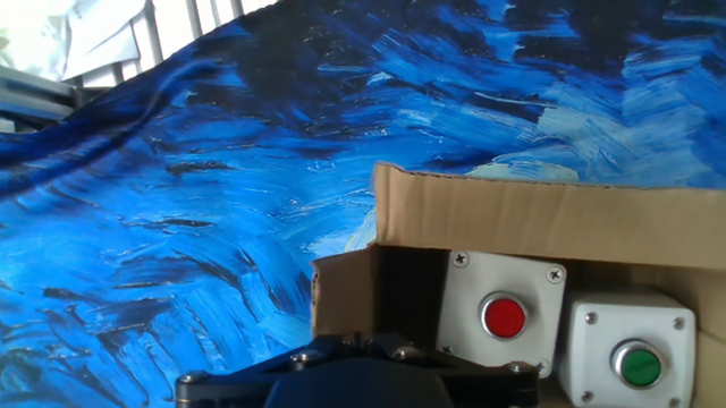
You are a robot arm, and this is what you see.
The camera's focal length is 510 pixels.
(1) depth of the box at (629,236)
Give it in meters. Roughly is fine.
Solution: Around 0.25 meters.
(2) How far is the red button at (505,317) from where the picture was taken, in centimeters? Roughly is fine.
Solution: 31 centimeters from the camera.
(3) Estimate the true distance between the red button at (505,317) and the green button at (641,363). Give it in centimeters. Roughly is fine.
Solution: I'd say 9 centimeters.
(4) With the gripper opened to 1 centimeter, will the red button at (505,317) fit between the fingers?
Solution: No.
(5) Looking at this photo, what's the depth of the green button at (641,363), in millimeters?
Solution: 312 millimeters.
